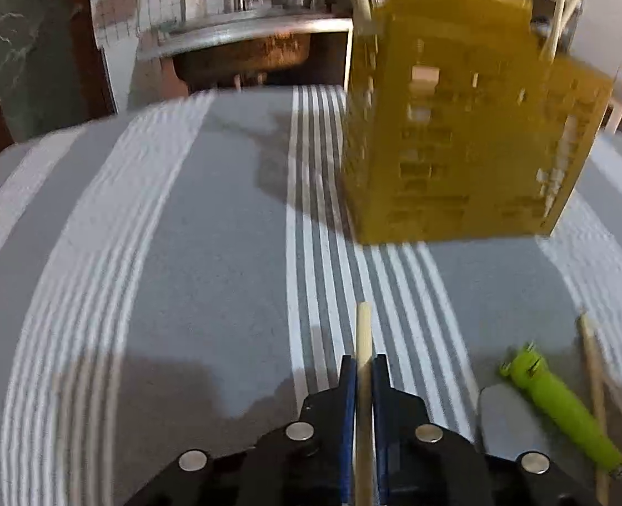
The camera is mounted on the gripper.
**Estimate how far from the lens the green frog-handled utensil near (563, 406) is. Use millimetres.**
The green frog-handled utensil near (563, 406) sits about 117 mm away.

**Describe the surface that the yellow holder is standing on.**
It stands on a grey cloth with white stripes.

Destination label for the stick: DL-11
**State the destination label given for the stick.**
DL-11

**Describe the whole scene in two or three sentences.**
A black gripper holds a thin, pale stick upright above a striped cloth. A yellow, box-like holder with slotted sides stands further back, and a bright green-handled item lies to the right beside another stick. Part of a rounded metallic object and other blurry items can be seen in the background.

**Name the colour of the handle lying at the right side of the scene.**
The handle is bright green.

